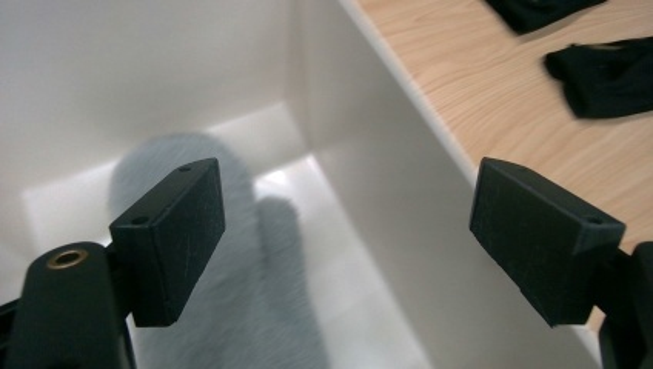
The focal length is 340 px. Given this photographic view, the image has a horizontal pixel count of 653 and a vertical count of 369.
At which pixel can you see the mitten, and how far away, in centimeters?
[231, 254], 21.3 centimeters

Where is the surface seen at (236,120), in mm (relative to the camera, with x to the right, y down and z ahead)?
(-75, -53, 278)

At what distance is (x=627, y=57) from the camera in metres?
0.360

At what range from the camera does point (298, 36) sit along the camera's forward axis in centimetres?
21.2

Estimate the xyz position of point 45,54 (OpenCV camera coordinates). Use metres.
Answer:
(-0.147, -0.068, 0.173)

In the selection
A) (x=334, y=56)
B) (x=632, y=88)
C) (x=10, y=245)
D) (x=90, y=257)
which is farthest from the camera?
(x=632, y=88)

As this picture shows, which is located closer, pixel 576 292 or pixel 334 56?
pixel 576 292

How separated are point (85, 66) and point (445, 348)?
273mm

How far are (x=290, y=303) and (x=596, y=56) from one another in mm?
407

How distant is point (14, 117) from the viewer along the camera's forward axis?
197 millimetres

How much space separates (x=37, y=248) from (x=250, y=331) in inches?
6.16

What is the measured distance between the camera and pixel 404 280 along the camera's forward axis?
0.224m

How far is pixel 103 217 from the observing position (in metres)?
0.238

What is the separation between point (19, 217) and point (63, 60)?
4.81 inches

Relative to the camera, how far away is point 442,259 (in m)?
0.180

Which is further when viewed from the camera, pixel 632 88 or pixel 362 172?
pixel 632 88

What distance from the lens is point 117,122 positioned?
0.759ft

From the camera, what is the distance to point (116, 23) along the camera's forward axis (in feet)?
0.569
